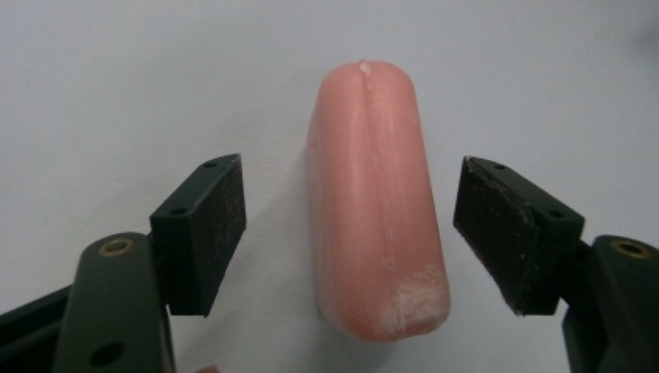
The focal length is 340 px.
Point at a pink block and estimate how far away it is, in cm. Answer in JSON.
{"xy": [381, 272], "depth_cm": 8.0}
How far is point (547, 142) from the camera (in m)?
0.16
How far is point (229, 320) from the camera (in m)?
0.12
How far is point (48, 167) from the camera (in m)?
0.13
